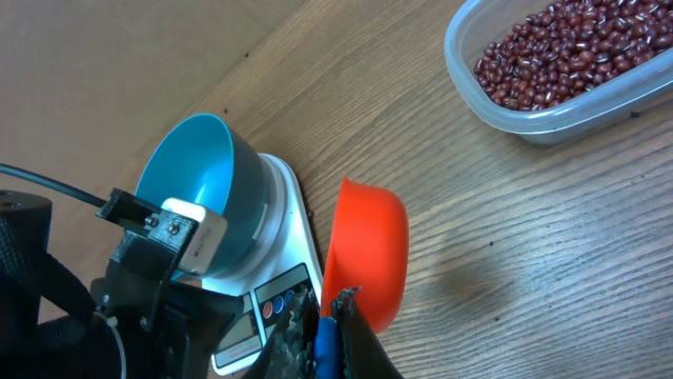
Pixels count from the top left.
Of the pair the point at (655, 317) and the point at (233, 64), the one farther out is the point at (233, 64).
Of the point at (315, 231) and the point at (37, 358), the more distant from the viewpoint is the point at (315, 231).
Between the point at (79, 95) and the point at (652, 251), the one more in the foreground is the point at (652, 251).
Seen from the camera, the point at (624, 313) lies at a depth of 19.6 centimetres.
